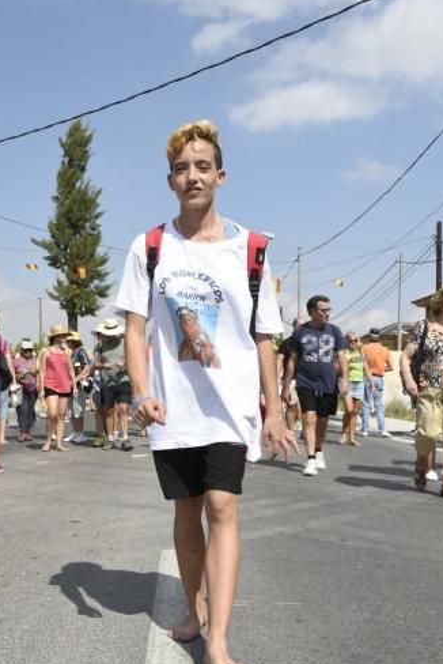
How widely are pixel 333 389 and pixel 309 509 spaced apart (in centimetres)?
286

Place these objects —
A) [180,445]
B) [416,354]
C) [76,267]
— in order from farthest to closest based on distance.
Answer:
[76,267] → [416,354] → [180,445]

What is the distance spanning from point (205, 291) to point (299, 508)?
4094 mm

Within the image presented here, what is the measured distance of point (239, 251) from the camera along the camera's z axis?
3.09 m

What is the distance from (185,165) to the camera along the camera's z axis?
3114 millimetres

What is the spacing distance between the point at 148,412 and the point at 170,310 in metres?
0.39

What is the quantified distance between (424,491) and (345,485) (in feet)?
2.61

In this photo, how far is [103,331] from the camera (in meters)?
12.3

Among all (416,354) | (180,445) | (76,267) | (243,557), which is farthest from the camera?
(76,267)

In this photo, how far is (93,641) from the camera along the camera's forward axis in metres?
3.12

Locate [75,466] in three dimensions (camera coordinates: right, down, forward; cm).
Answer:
(-176, 161, 962)

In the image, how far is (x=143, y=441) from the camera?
13.2m

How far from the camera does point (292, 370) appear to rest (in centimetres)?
950

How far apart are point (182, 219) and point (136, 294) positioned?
347mm

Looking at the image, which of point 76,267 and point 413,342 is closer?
point 413,342

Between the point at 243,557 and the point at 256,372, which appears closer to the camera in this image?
the point at 256,372

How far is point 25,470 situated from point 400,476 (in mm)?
4267

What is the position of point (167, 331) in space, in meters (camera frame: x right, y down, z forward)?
(-0.20, 0.00, 3.04)

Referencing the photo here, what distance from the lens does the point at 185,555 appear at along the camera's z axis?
3.15 m

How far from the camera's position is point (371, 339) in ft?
51.0

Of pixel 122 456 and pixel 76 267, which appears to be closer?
pixel 122 456

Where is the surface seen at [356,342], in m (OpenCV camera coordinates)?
(2.41, 0.19, 14.51)

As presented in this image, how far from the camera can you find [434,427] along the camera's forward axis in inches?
301
